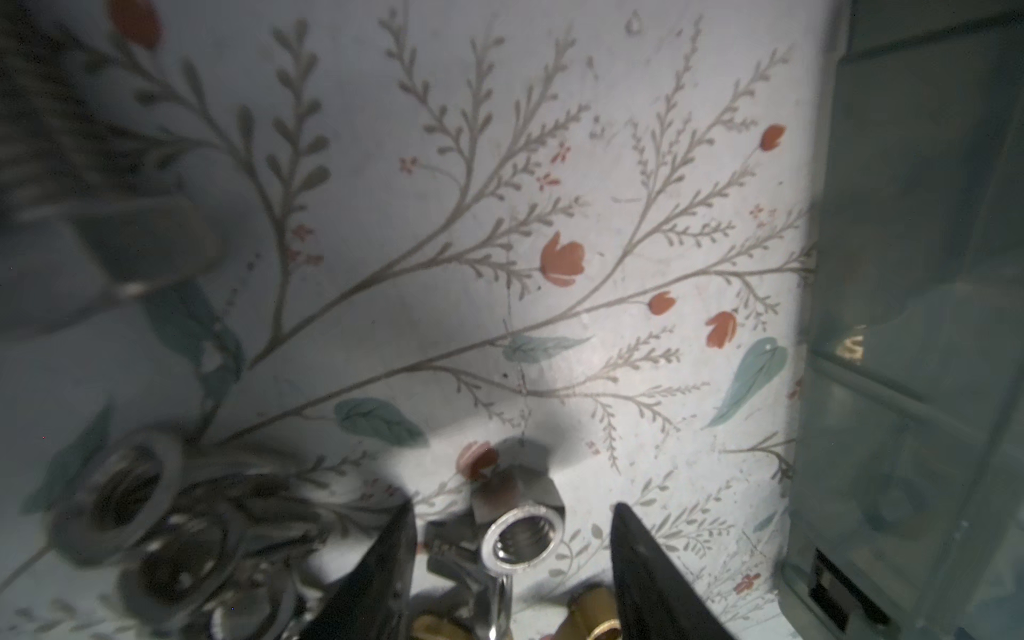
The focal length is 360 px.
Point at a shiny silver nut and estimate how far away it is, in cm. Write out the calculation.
Position in the image: (517, 503)
Edges: (477, 526), (565, 510)
Apparent size = sqrt((565 - 477)^2 + (526 - 510)^2) = 89 px
True size ≈ 2.4 cm
Distance from the camera = focal length * true size / apparent size = 360 * 2.4 / 89 = 9.7 cm
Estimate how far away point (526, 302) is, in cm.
8.4
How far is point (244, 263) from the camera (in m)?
0.064
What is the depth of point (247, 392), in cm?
7.2
